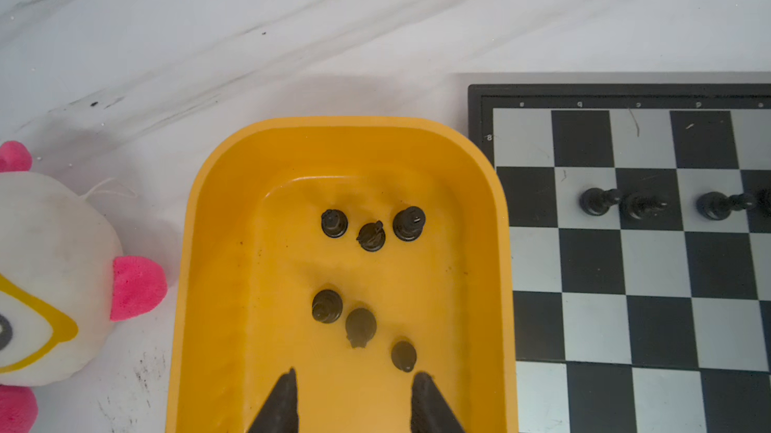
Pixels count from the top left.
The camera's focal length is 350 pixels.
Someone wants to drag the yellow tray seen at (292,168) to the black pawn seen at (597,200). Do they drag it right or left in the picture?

right

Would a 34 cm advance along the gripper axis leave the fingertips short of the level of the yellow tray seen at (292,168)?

No.

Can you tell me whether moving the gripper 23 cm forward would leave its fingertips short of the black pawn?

No.

